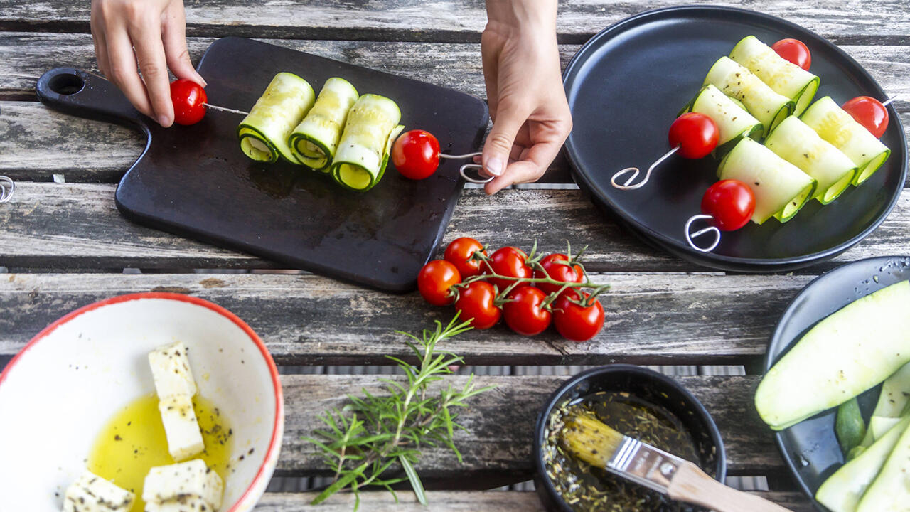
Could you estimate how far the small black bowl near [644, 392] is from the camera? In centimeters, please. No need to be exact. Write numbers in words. fifty-eight centimetres
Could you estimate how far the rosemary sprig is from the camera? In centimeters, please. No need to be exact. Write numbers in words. fifty-seven centimetres
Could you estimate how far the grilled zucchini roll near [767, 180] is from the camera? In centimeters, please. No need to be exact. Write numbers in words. sixty-six centimetres
